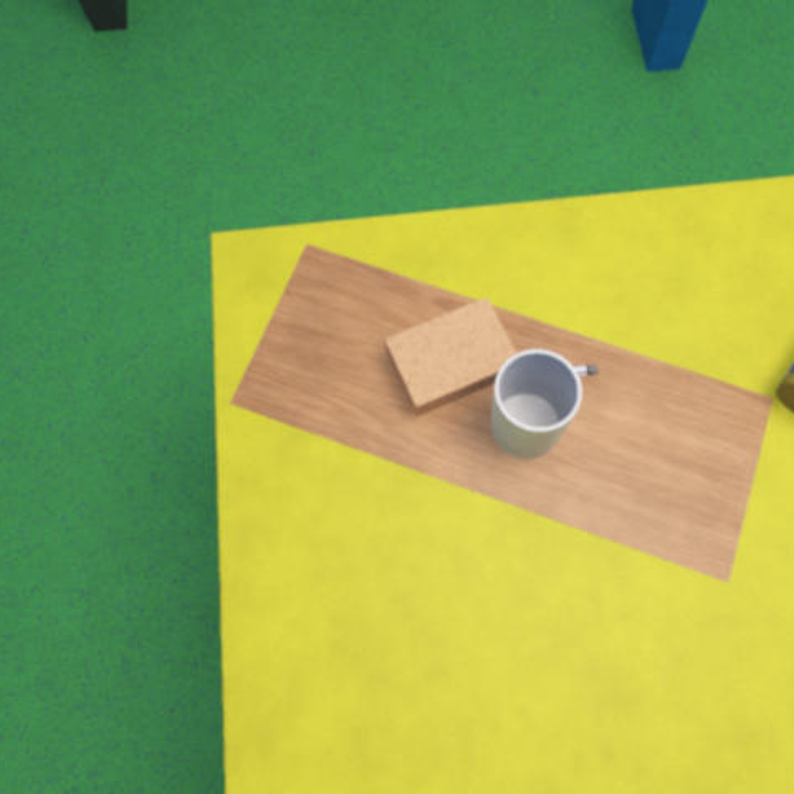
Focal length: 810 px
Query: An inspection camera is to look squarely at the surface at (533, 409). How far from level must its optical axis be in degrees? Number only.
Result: 90
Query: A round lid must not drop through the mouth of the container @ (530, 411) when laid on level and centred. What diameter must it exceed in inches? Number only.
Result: 3.0
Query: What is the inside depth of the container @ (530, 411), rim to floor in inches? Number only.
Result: 4.4
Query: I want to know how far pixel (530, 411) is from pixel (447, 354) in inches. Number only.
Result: 4.3
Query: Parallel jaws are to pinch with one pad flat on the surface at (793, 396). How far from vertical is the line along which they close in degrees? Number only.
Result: 90
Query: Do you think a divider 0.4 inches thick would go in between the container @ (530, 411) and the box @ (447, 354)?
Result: Yep
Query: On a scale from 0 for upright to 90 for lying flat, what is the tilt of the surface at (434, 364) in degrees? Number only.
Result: 90
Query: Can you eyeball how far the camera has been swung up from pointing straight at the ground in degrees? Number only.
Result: 20
